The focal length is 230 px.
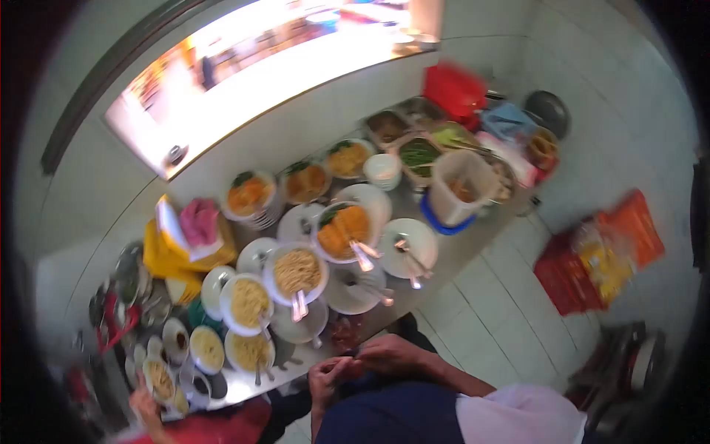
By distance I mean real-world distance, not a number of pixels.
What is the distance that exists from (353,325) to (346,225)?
0.274 m

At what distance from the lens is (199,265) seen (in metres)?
0.526

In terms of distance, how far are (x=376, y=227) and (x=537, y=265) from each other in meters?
1.481

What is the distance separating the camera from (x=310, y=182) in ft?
2.479

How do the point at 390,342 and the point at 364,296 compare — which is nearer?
the point at 390,342

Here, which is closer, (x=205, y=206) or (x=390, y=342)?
(x=390, y=342)

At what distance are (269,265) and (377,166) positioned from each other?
41.9 cm

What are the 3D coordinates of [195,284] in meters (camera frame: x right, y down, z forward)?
(-0.527, 0.221, 0.559)

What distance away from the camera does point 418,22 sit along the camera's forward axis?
1.997ft

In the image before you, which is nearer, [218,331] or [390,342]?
[390,342]

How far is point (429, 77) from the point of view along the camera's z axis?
0.700 metres

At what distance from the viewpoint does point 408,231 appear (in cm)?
65.8

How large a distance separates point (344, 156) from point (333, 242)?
13.00 inches

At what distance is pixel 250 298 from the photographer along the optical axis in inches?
21.07

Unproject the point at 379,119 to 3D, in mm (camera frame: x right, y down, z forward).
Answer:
(73, -368, 820)

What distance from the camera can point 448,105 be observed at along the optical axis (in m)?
0.724

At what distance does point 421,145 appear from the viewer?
0.790 m

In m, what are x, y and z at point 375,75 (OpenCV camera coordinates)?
(0.056, -0.516, 0.720)

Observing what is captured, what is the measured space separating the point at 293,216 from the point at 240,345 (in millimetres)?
444

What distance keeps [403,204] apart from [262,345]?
656 millimetres

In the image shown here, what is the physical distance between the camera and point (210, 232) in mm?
578
